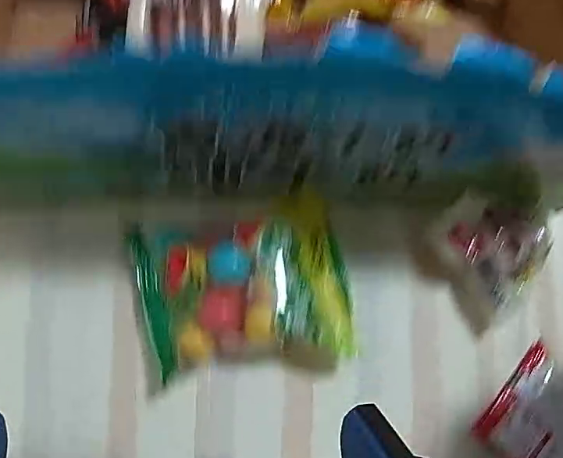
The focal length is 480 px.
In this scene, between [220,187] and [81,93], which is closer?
[81,93]

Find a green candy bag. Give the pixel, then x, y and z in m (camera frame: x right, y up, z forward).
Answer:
(239, 297), at (-0.017, -0.029, 0.201)

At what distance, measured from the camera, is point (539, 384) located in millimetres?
224

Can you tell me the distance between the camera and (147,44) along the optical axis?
19.0 centimetres

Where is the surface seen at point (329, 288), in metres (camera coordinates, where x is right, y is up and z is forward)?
(0.021, -0.025, 0.207)

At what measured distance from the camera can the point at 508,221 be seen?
0.755 feet

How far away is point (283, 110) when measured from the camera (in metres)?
0.153

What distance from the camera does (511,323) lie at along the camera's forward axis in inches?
9.46

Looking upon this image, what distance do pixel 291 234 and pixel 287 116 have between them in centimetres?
6.8

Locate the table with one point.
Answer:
[44, 371]

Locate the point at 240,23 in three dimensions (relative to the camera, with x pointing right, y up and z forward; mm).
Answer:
(-14, 91, 200)

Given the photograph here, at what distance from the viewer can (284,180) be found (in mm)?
212

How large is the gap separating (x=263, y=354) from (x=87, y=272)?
0.096 meters

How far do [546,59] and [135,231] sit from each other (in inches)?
9.62

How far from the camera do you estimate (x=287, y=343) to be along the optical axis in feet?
0.670

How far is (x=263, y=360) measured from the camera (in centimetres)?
22.5

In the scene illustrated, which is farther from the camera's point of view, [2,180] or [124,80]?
[2,180]

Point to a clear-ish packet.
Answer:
[493, 246]
